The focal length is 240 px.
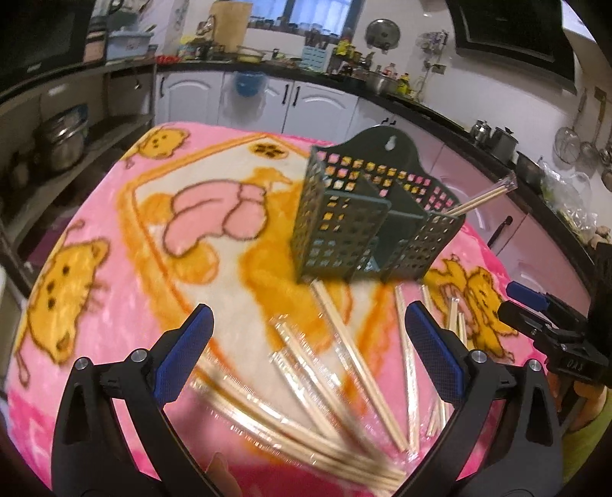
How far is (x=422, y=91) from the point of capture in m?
1.33

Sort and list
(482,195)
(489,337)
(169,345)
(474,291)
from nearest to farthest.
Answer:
(169,345) < (482,195) < (489,337) < (474,291)

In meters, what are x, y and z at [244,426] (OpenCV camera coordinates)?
(-0.043, 0.131, 0.126)

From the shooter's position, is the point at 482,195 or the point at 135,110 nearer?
the point at 482,195

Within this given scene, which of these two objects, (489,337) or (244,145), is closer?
(489,337)

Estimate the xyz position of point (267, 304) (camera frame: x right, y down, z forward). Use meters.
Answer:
(-0.035, 0.057, 0.215)

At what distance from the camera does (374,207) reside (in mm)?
194

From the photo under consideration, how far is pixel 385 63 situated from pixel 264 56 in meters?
0.98

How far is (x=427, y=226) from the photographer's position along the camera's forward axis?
0.22 m

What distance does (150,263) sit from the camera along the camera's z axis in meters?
0.21

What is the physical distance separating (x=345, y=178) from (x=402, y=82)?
172.2 cm

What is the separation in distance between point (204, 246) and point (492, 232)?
647 mm

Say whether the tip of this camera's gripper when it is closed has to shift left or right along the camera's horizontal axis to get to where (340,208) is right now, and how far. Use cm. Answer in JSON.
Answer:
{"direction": "right", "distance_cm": 2.9}

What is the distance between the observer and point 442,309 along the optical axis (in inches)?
10.35

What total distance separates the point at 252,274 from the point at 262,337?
70 mm

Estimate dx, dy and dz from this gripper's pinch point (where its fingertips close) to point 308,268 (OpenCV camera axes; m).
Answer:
(0.003, -0.009, 0.107)

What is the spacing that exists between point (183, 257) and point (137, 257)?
0.185ft

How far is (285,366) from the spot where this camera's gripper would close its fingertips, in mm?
79

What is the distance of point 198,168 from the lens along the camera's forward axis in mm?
369

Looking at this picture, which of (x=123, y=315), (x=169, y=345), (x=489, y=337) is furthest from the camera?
(x=489, y=337)

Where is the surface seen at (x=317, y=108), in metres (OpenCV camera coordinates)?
(0.072, -0.807, 1.247)

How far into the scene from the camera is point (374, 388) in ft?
0.55

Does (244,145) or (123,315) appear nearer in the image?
(123,315)

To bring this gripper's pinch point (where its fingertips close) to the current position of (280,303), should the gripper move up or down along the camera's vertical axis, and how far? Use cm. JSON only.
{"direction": "down", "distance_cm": 2.2}

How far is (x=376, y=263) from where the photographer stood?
0.870ft

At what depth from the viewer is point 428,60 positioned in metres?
1.21

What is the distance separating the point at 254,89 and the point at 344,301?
1254mm
